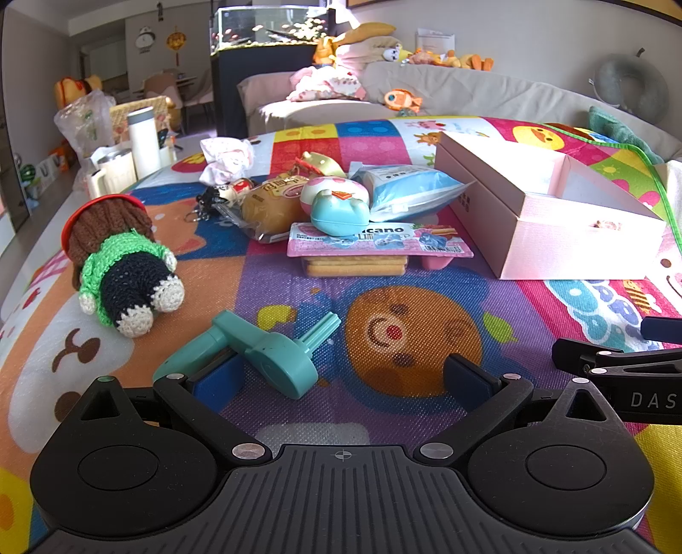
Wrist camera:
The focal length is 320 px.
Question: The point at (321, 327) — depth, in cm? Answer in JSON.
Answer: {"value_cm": 14.9}

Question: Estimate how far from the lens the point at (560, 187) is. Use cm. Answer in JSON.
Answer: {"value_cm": 35.4}

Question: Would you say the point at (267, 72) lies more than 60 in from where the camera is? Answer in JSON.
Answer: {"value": true}

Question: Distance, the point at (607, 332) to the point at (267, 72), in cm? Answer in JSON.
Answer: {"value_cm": 242.1}

